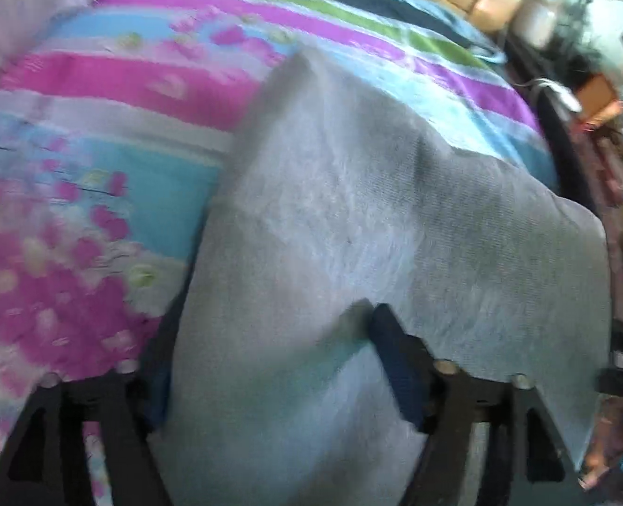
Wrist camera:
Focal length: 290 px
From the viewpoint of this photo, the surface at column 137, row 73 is 18.0 centimetres away.
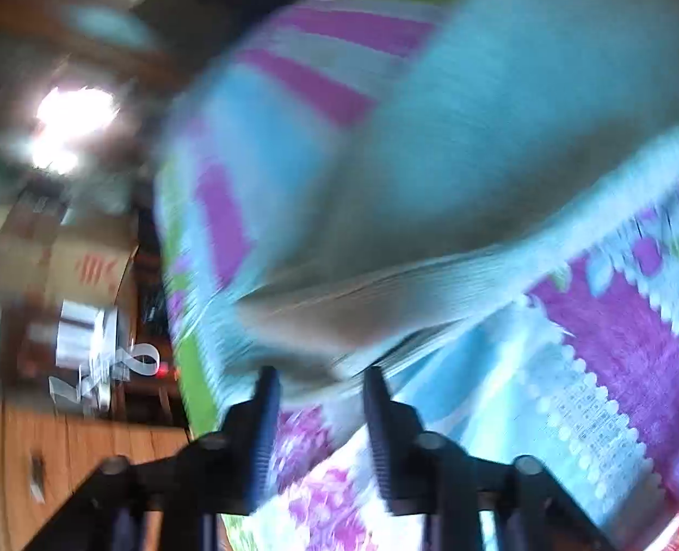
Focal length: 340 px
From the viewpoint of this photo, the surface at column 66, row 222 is 115.6 centimetres away.
